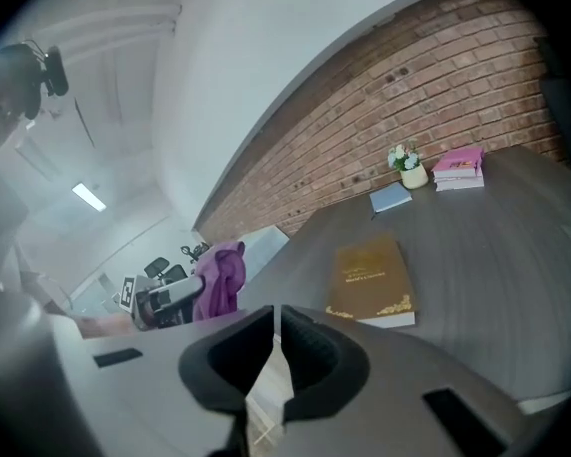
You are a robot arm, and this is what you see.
<question>What is the distance between the camera and pixel (288, 326)? Round it.</question>
<answer>I'd estimate 3 inches.</answer>
<question>10 inches — is pixel (187, 282) closer than that to the camera?</question>
<answer>yes</answer>
<question>camera to pixel (391, 124) longer than camera to pixel (277, 302)?</question>
<answer>yes</answer>
<question>Is pixel (153, 287) more distant from the camera than 4 inches?</question>
<answer>yes</answer>
<question>From where this photo was taken, how far away is pixel (189, 231)? Round it.</question>
<answer>Roughly 139 inches from the viewpoint.</answer>
<question>Is the separation between pixel (305, 205) and the camera under 60 inches?</question>
<answer>yes</answer>
<question>Estimate, in the real 3D scene, the distance from pixel (391, 124) to pixel (288, 326). Round it.</question>
<answer>Approximately 33 inches.</answer>
